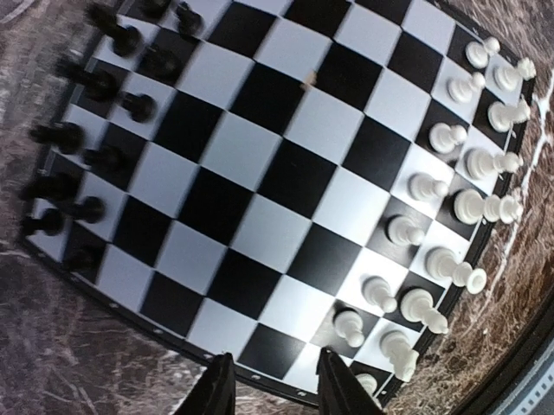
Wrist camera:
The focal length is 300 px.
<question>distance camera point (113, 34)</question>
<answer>0.124 metres</answer>
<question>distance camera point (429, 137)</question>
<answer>0.146 metres</answer>
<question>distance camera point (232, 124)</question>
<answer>0.148 metres</answer>
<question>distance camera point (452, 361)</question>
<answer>0.175 metres</answer>
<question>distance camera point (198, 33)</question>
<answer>0.143 metres</answer>
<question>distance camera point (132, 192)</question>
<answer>0.152 metres</answer>
